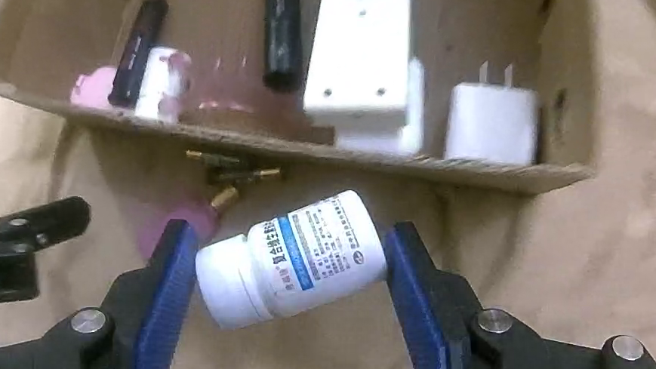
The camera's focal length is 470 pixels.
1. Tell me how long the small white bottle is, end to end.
around 4.6 cm
